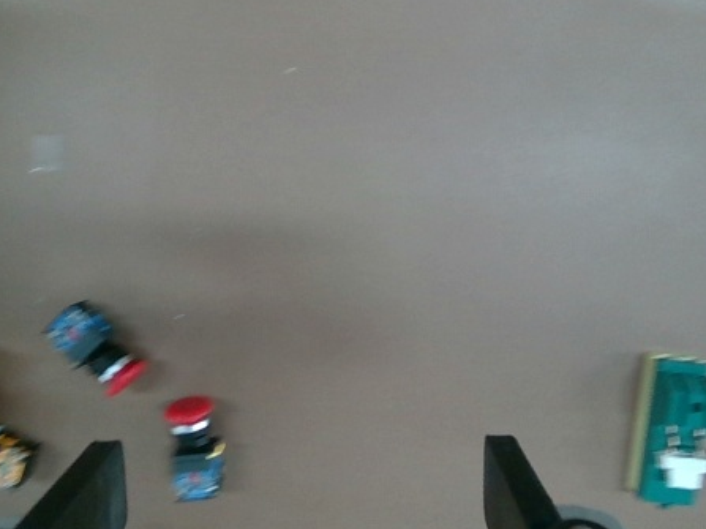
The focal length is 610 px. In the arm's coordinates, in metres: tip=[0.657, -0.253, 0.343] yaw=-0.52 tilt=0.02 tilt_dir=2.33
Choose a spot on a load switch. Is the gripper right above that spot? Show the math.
Load switch: at (673, 425)
Going straight down, the gripper lands at: (341, 260)
Gap right in the picture ≈ 0.260 m
Gap up in the picture ≈ -0.131 m
Picture right, in the arm's axes = (cos(yaw), sin(yaw)) = (cos(-0.52), sin(-0.52)) = (0.868, -0.497)
Picture up, in the arm's axes = (-sin(yaw), cos(yaw)) = (0.497, 0.868)
Move = gap right × picture right + gap up × picture up = 0.260 × (0.868, -0.497) + (-0.131) × (0.497, 0.868) = (0.161, -0.243) m
Goal = tip + move = (0.657, -0.253) + (0.161, -0.243) = (0.818, -0.496) m
Length of the move = √(0.161² + (-0.243)²) = 0.291 m
Lined up (within 0.02 m)? 0.291 ≥ 0.02, so no
